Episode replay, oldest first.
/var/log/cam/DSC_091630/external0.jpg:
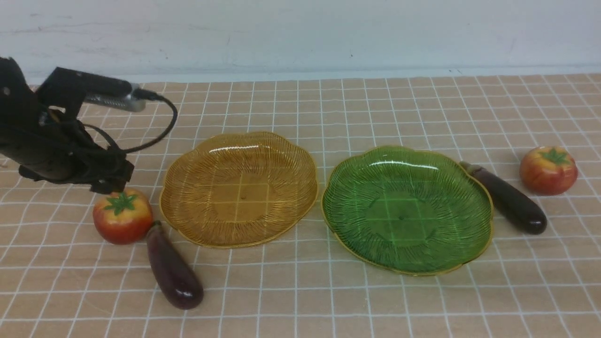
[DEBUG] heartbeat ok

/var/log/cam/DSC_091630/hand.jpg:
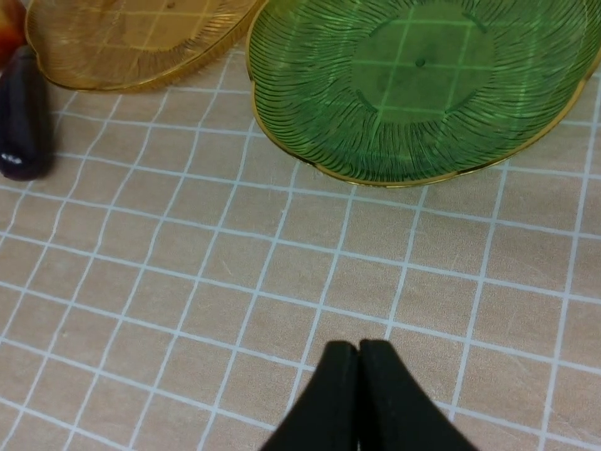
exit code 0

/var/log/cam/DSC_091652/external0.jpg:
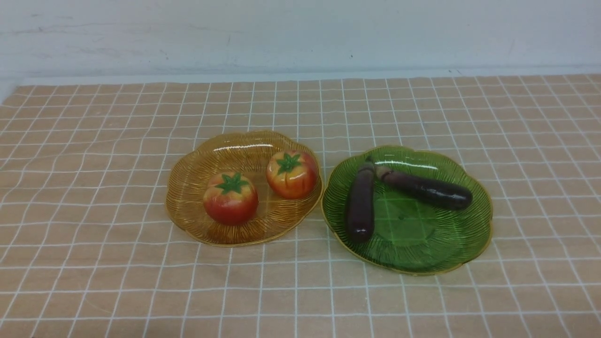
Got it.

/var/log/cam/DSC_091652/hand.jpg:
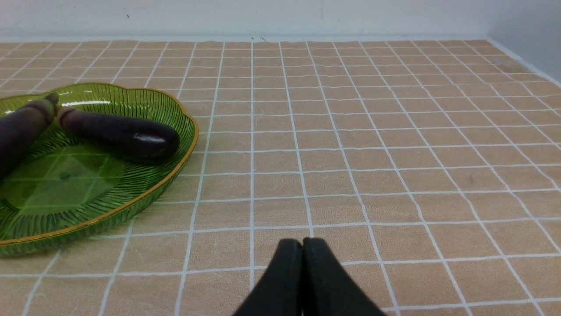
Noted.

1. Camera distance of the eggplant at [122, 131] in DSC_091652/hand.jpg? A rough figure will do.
363mm
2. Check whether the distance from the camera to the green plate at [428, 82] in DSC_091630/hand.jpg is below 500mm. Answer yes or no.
yes
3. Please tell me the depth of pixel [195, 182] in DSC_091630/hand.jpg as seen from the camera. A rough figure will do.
446mm
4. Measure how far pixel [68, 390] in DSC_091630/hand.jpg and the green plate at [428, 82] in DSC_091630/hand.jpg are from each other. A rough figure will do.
337mm
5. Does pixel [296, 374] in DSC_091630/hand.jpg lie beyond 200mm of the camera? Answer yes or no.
yes
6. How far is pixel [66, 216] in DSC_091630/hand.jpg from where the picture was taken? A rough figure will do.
476mm
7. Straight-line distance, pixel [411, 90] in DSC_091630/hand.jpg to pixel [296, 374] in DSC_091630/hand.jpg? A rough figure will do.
218mm
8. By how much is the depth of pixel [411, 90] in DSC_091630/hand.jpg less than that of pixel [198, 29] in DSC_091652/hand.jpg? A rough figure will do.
298mm
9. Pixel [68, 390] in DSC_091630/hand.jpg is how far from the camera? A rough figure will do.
409mm
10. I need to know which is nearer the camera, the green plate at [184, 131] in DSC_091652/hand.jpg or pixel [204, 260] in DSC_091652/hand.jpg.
pixel [204, 260] in DSC_091652/hand.jpg
